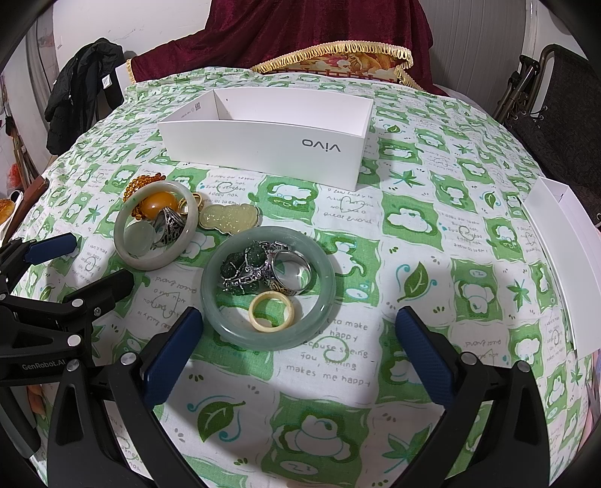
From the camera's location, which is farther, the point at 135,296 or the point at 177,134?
the point at 177,134

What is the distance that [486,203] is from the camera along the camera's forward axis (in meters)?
0.160

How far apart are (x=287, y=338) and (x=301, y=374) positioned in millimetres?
19

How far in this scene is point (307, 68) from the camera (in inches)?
15.83

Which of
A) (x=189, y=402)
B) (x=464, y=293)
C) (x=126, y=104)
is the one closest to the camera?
(x=189, y=402)

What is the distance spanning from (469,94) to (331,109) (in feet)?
2.427

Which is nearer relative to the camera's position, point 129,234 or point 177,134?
point 129,234

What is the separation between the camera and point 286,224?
0.147 m

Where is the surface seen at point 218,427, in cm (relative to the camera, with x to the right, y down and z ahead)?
(-3.6, 8.2, 7.5)

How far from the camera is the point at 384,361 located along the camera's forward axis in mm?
95

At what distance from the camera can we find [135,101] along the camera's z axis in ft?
1.350

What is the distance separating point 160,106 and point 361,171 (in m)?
0.413

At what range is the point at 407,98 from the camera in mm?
311

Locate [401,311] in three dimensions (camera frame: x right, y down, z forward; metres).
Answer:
(0.050, 0.032, 0.102)

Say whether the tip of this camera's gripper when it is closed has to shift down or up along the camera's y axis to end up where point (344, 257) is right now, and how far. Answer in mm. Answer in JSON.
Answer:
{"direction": "up", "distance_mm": 30}

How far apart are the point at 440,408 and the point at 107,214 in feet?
0.924

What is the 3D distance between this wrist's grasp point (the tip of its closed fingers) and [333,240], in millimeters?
46

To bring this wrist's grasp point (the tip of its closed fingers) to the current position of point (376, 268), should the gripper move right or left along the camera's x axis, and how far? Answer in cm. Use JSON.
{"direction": "right", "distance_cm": 4.4}

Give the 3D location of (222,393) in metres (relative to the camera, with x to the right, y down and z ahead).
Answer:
(-0.035, 0.068, 0.086)

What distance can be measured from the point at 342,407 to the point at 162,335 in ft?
0.272

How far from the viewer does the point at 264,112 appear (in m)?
0.228

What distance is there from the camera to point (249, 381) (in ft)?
0.296

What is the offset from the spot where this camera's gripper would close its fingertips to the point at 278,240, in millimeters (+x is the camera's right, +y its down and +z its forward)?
(-13, -39, 5)

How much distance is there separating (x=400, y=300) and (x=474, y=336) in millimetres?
55

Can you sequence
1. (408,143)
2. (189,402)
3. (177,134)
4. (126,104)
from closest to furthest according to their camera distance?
(189,402) → (177,134) → (408,143) → (126,104)

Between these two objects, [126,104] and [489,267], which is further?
[126,104]

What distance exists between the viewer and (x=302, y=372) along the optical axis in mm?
94
